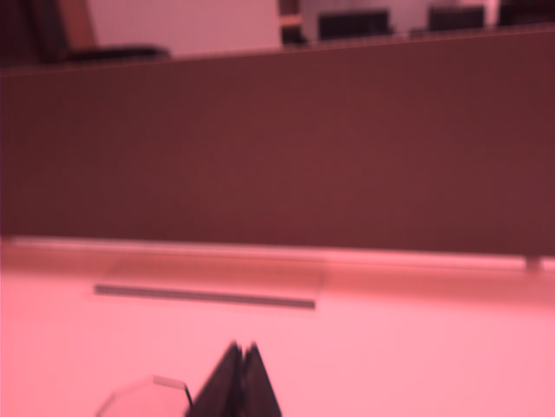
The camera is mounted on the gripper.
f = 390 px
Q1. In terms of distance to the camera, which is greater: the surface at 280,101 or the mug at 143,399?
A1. surface at 280,101

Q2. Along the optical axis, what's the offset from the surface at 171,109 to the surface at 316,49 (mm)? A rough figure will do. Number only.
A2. -89

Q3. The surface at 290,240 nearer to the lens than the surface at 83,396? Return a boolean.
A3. False

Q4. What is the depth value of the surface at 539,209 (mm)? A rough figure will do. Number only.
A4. 560

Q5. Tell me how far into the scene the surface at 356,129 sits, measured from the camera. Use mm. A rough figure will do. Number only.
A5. 568

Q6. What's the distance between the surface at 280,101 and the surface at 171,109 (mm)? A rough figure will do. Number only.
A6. 178

